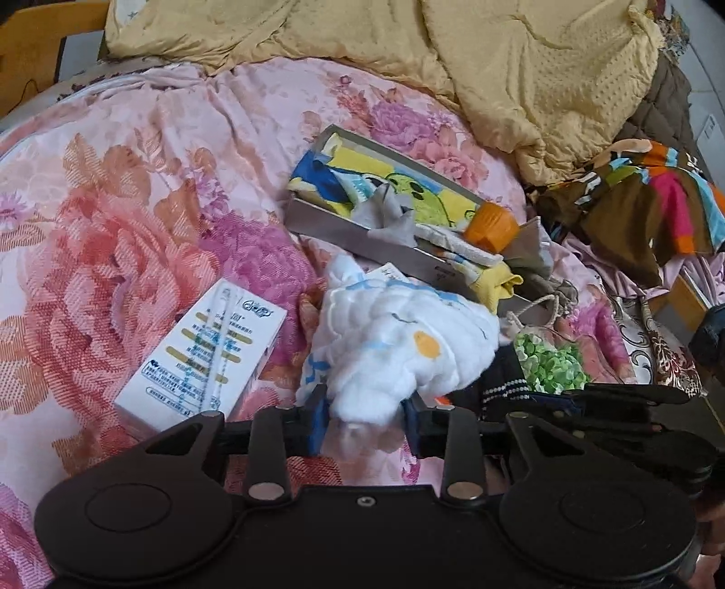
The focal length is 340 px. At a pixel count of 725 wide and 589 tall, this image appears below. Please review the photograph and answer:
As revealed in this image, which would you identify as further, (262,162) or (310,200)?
(262,162)

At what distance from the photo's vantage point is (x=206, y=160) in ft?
0.843

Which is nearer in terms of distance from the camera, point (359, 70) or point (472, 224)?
point (472, 224)

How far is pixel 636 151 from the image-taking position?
0.515 meters

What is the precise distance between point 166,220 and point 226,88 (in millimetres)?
293

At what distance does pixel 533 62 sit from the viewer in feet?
2.108

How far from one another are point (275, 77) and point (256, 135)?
188mm

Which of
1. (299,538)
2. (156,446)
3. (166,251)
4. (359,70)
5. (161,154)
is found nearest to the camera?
(299,538)

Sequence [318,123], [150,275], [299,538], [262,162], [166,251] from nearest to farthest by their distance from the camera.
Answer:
[299,538]
[150,275]
[166,251]
[262,162]
[318,123]

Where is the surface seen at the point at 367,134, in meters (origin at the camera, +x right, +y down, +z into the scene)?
(0.002, -0.295, 0.505)

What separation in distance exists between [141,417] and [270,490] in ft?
0.339

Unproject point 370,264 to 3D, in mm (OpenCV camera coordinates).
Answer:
(4, -49, 333)

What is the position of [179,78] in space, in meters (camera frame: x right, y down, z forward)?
(-0.246, -0.309, 0.314)

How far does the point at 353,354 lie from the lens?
13.4 cm

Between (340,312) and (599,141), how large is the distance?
2.565 feet

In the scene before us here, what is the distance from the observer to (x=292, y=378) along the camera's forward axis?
204 mm

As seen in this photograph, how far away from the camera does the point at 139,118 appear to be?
210mm

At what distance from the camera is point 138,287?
158 mm

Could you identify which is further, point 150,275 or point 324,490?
point 150,275

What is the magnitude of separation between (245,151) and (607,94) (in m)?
0.783

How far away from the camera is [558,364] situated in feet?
0.924

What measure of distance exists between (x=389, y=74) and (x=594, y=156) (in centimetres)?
48.5

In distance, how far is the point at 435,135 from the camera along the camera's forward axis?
554mm
